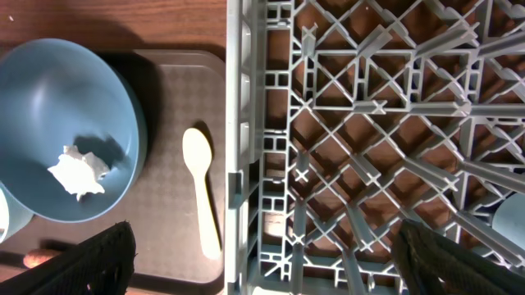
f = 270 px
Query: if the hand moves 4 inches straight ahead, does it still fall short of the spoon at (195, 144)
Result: Yes.
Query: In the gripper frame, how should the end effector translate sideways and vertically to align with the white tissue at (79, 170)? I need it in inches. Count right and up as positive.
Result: -8.3, -3.2
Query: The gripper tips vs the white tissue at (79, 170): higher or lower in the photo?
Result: Lower.
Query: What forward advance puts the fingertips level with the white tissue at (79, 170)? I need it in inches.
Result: 7.6
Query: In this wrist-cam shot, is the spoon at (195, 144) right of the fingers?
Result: No.
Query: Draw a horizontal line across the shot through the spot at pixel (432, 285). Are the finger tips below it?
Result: No.
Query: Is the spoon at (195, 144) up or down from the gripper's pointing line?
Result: down
